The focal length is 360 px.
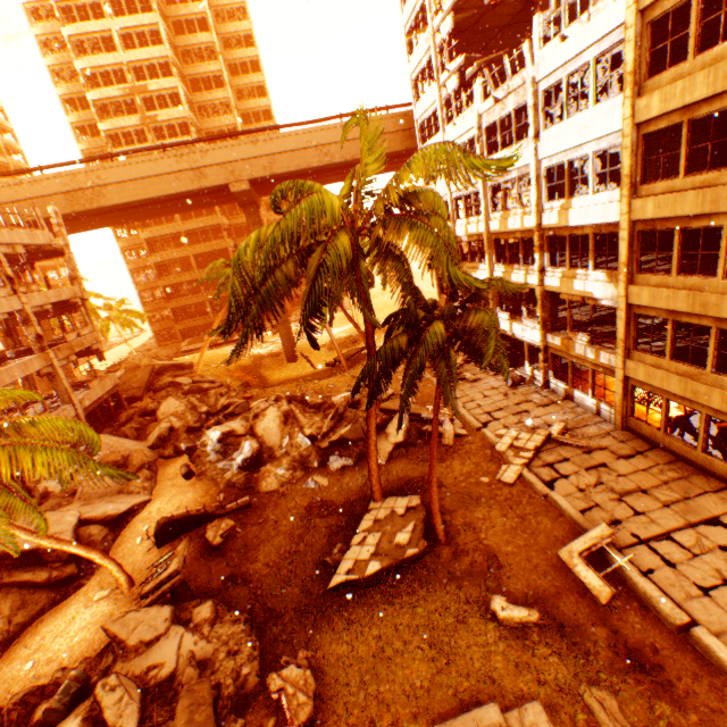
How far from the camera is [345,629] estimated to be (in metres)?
9.72

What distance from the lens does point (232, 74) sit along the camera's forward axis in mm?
54375

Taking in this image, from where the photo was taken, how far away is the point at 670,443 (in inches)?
540

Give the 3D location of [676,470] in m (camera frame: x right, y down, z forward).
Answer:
(11.27, 3.87, 13.09)

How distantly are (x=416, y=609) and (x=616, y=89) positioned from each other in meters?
28.0

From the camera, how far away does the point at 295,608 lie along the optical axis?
11.1 m

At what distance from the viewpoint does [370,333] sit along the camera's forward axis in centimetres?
1091

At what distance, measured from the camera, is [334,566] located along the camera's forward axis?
11.8 m

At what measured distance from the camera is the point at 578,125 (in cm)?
1409

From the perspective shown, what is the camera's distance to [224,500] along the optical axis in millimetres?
16141

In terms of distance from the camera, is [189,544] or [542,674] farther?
[189,544]

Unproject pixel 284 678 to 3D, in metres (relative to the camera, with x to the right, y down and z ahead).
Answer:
(-1.78, 7.12, 8.21)

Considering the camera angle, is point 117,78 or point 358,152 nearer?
point 358,152

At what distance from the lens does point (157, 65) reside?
41094 mm

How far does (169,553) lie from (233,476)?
4683 mm

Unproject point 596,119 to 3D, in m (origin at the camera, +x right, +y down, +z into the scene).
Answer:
(8.51, -8.88, 13.25)

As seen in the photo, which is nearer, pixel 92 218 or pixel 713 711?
pixel 713 711

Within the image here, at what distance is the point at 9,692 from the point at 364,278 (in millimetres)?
15061

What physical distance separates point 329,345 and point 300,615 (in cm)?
3110

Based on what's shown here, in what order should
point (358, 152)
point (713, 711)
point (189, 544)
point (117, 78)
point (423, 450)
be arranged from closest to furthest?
point (713, 711) → point (189, 544) → point (423, 450) → point (358, 152) → point (117, 78)

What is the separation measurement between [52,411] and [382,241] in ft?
68.1

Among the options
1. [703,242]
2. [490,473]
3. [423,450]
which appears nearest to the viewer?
[490,473]

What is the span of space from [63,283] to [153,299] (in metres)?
21.0
